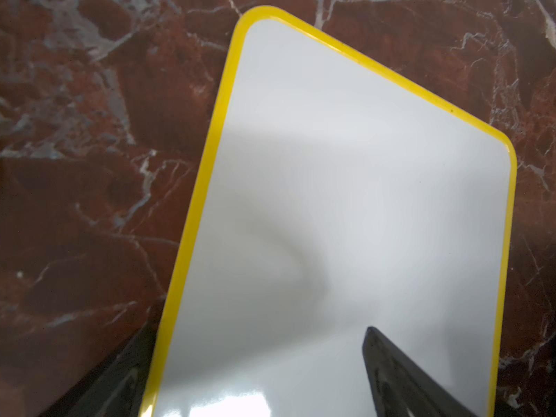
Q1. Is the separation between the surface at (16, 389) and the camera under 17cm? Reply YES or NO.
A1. YES

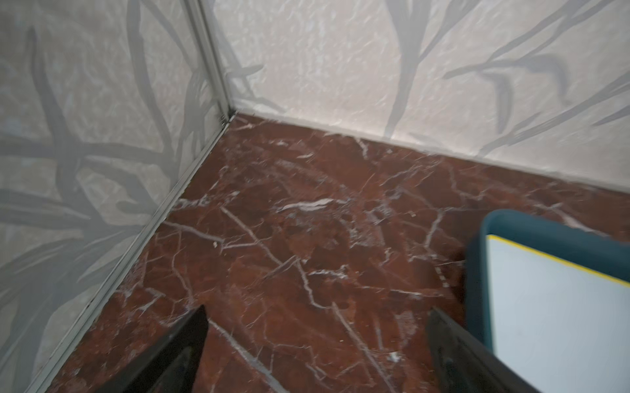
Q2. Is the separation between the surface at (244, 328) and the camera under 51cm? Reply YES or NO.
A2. YES

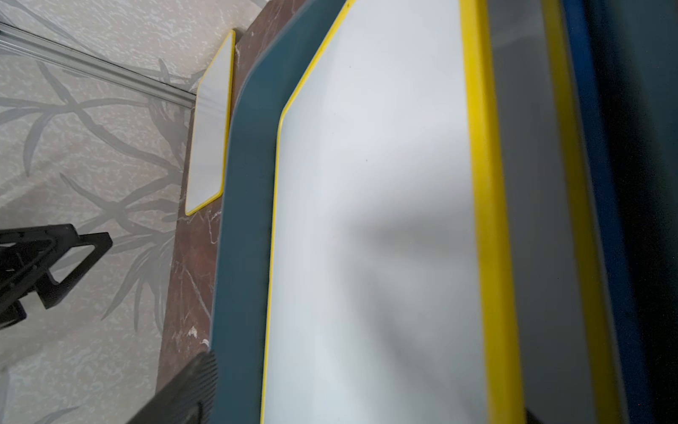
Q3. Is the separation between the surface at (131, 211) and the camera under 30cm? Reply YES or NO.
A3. NO

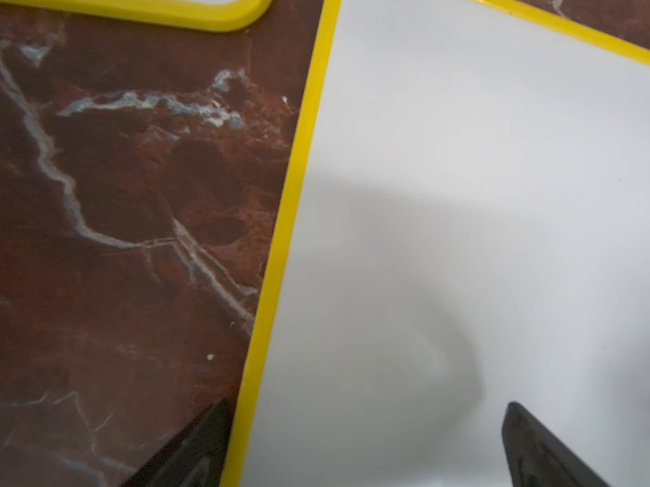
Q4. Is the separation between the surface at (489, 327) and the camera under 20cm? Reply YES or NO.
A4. YES

